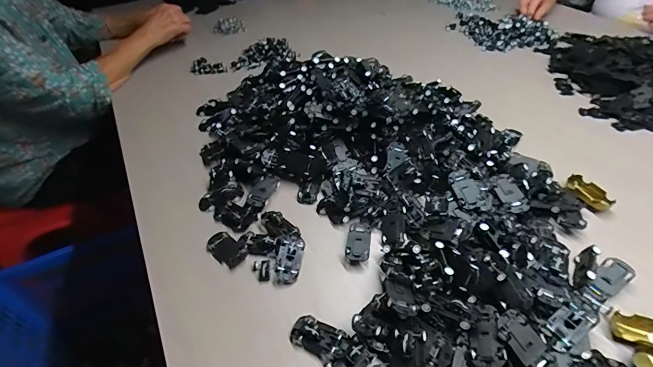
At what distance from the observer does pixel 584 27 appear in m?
1.103

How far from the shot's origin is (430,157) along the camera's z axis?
528 millimetres

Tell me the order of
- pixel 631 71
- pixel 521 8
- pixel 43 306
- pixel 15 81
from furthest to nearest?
pixel 43 306
pixel 521 8
pixel 15 81
pixel 631 71

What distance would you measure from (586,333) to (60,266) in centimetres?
120.3

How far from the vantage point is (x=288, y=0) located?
1201mm

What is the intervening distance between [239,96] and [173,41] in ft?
1.744

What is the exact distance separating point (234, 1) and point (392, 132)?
0.992 meters

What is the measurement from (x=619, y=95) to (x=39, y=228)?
146.0 centimetres

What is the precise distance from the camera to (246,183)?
562 mm

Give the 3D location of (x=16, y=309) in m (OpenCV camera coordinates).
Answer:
(-0.863, 0.350, 1.014)

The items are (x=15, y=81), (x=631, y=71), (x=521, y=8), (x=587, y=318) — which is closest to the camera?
(x=587, y=318)

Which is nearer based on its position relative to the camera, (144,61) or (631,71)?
(631,71)

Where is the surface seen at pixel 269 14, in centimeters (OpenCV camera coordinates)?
(-17.5, -52.2, 112.8)

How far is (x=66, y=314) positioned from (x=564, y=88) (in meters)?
1.385

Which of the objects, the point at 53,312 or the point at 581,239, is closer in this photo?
the point at 581,239

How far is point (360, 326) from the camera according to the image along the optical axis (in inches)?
14.82

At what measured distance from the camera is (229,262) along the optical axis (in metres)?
0.466

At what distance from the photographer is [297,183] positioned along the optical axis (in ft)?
1.862

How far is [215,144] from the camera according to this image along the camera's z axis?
64.9cm

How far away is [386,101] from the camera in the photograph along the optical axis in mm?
560

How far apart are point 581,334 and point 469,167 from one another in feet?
0.771

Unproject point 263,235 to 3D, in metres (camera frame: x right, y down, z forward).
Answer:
(-0.086, 0.071, 0.497)

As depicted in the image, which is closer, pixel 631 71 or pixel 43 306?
pixel 631 71
